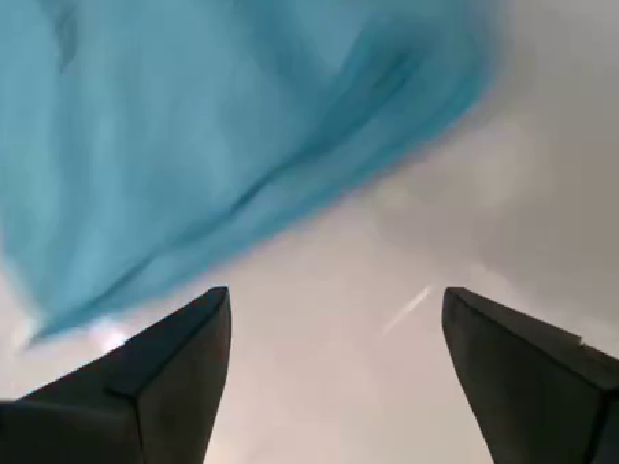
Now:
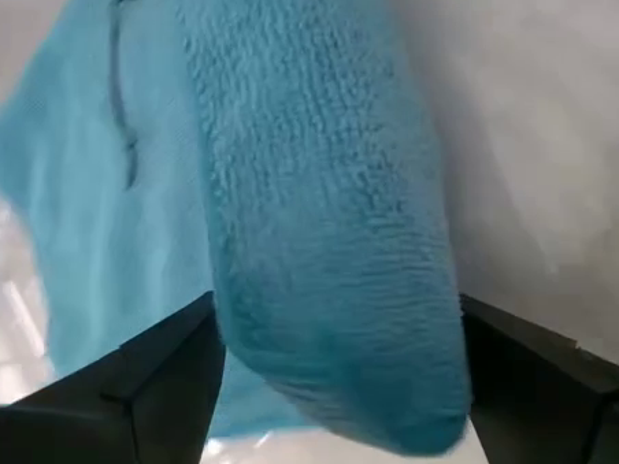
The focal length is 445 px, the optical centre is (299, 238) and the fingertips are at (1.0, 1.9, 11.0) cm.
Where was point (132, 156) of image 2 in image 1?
[67, 32]
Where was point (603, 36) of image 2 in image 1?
out of view
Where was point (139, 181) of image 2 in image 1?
[78, 53]
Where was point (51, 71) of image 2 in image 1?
out of view
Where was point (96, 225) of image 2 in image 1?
[32, 109]
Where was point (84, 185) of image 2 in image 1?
[15, 71]
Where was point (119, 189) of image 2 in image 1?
[56, 69]
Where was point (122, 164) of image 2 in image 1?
[56, 43]
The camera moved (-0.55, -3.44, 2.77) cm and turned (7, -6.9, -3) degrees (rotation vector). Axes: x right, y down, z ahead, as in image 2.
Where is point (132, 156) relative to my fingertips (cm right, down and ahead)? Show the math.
In image 1: (67, 32)
Lens distortion: small
Without the rotation = (67, 32) rotated by (-7, 6.9, 3) degrees = (149, 94)
Parallax in y = 94 - 156 = -62 px
Pixels from centre = 94 - 238 = -144 px
Depth = (focal length × move down - pixels from centre × move ahead) / parallax = (445 × (-3.44) - (-144) × 2.77) / (-62) = (-1530.8 - (-398.88)) / (-62) = -1131.92 / (-62) = 18.3 cm
Right of the camera = (x - centre x) × depth / focal length = (132 - 299) × 18.3 / 445 = -6.9 cm
Down from the camera = (y - centre y) × depth / focal length = (156 - 238) × 18.3 / 445 = -3.4 cm
From the fingertips = (right, down, depth) - fingertips = (-6.9, -3.4, 18.3) - (1.0, 1.9, 11.0) = (-7.9, -5.3, 7.3) cm
If I closed now, would that point be between the fingertips? no
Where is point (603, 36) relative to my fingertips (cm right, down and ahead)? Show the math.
In image 1: out of view, so can't triangulate
Depth ≈ 9.7 cm
Right of the camera = (x - centre x) × depth / focal length = (603 - 299) × 9.7 / 445 = 6.6 cm
Down from the camera = (y - centre y) × depth / focal length = (36 - 238) × 9.7 / 445 = -4.4 cm
From the fingertips = (right, down, depth) - fingertips = (6.6, -4.4, 9.7) - (1.0, 1.9, 11.0) = (5.6, -6.3, -1.3) cm
If I closed now, would that point be between the fingertips? no
